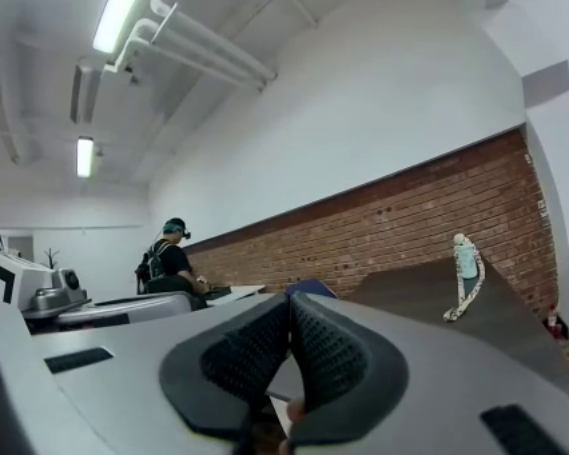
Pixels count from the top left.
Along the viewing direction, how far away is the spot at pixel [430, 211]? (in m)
1.324
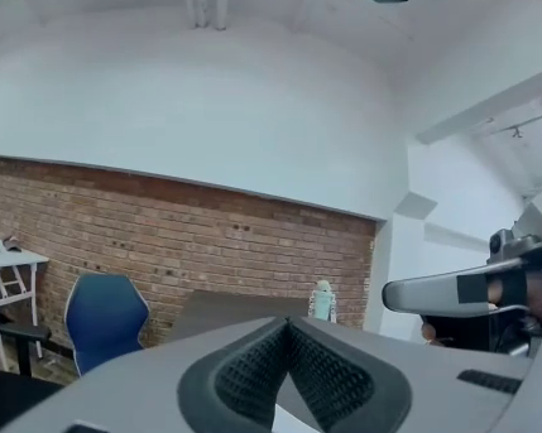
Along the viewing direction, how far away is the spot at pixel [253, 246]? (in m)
1.396
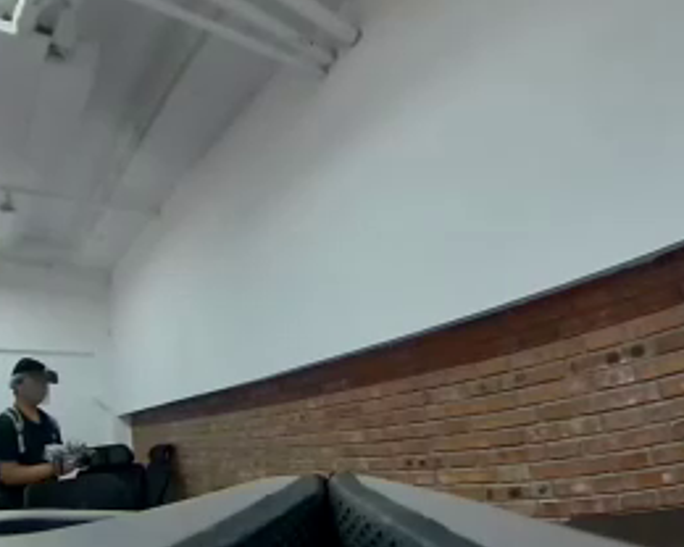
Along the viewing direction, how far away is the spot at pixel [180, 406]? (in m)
3.200
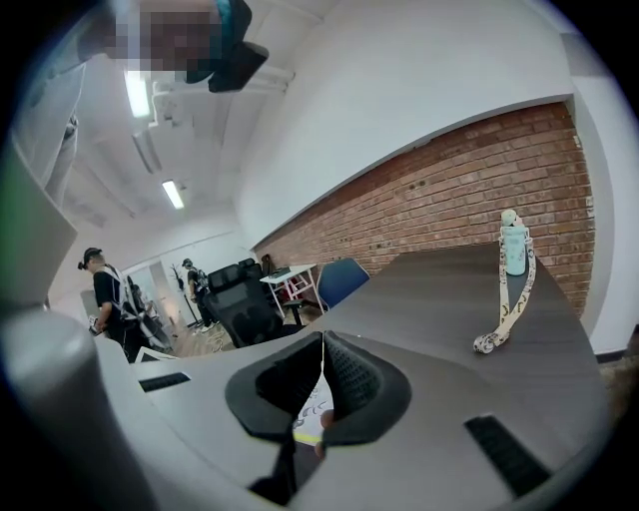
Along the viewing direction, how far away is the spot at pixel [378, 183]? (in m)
1.126
